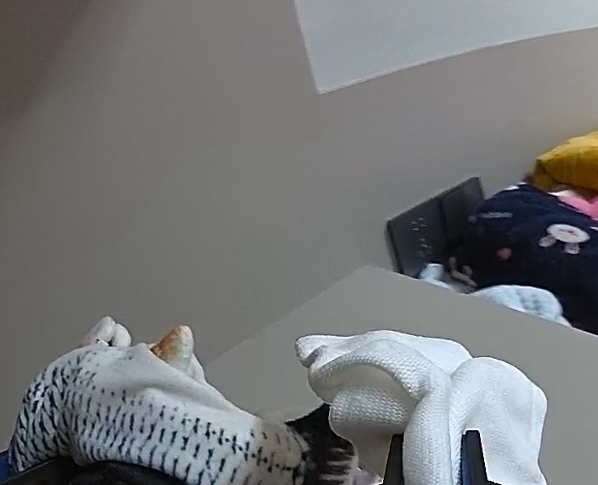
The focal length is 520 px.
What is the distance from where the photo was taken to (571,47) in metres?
0.779

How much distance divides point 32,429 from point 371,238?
0.507 metres

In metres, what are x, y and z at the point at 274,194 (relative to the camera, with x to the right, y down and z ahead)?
(-0.028, -0.052, 0.563)

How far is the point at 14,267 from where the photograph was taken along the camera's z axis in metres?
0.436

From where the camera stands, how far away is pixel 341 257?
2.029ft

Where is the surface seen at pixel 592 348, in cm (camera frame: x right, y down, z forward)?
(23.0, 8.1, 35.6)

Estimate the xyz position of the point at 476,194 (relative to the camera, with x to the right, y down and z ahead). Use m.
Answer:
(0.245, -0.071, 0.698)

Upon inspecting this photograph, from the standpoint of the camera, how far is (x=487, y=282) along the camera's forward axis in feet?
1.909

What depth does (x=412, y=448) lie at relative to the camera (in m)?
0.099

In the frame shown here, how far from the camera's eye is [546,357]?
369 mm

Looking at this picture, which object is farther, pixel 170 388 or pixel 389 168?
pixel 389 168

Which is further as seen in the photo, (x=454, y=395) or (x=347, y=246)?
(x=347, y=246)

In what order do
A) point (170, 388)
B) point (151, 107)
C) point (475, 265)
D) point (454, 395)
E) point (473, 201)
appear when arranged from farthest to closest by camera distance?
point (473, 201) > point (475, 265) > point (151, 107) > point (170, 388) > point (454, 395)

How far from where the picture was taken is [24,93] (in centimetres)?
41.5

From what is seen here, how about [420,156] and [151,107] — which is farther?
[420,156]

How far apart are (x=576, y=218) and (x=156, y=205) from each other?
46.6cm

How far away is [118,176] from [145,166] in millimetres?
28

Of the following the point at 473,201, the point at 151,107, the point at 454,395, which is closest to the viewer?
the point at 454,395

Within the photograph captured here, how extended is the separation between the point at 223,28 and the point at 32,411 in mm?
426

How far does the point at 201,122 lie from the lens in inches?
20.04

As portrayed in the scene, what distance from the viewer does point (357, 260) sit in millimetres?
630

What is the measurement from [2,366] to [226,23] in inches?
15.57

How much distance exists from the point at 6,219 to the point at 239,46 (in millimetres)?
280
